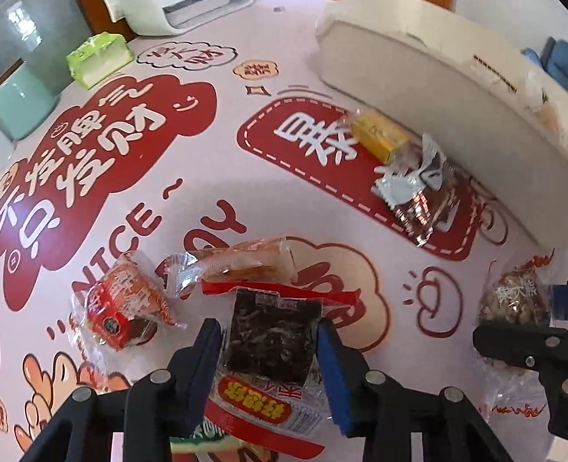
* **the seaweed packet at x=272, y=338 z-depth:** 0.112 meters.
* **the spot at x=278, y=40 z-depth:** 0.322 meters.
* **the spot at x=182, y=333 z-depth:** 0.145 meters.
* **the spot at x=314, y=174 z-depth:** 0.196 meters.
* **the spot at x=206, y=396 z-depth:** 0.076 meters.
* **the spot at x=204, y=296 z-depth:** 0.156 meters.
